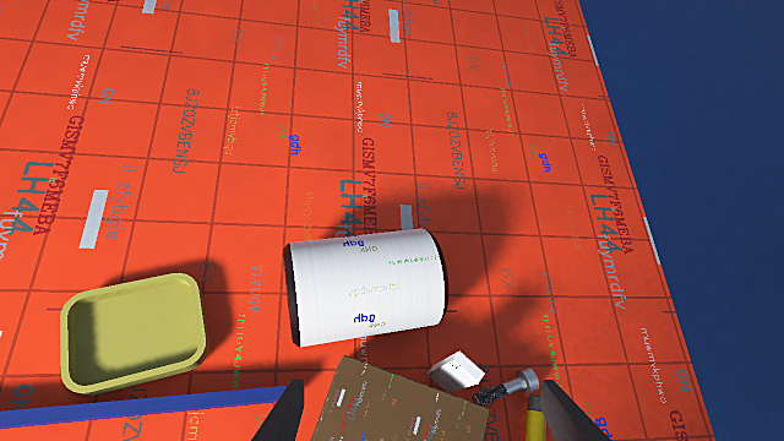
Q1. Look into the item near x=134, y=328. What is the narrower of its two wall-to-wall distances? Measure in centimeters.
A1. 6 cm

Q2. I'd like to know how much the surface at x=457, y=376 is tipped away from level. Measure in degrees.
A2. 90°

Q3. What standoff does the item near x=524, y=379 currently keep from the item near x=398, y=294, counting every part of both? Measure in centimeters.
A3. 6 cm

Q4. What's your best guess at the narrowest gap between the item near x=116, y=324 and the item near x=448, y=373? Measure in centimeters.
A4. 16 cm

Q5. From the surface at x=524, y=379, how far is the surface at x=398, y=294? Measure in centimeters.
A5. 13 cm

